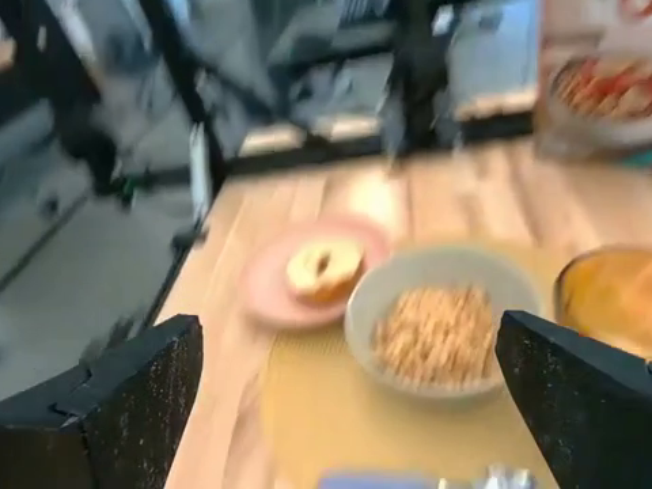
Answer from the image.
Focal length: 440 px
Operator: Find the depth of the spot at (526, 453). Answer in cm.
Robot: 34.7cm
Operator: Let me check the distance from the spot at (394, 228) to the spot at (307, 296). Answer in cm.
Robot: 17.1cm
Operator: Which is closer: the spot at (489, 158), the spot at (247, 371)?
Robot: The spot at (247, 371)
Operator: How far away from the viewer does the spot at (394, 228) sit in cm?
Robot: 60.3cm
Operator: Depth check: which is nearer the camera, the spot at (307, 296) or the spot at (34, 110)?
Robot: The spot at (307, 296)
Operator: What depth does the camera see the spot at (626, 196) at in cm?
Robot: 55.4cm
